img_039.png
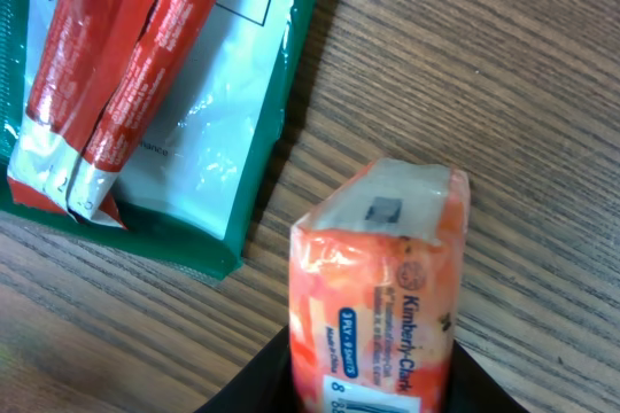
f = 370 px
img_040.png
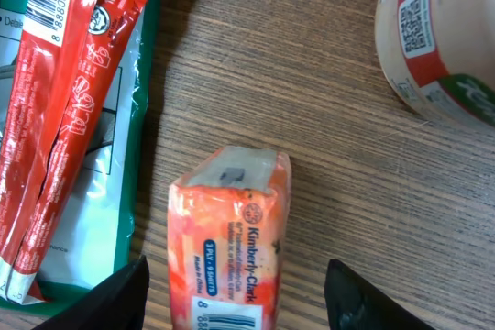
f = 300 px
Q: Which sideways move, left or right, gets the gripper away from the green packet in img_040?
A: right
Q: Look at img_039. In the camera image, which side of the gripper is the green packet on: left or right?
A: left
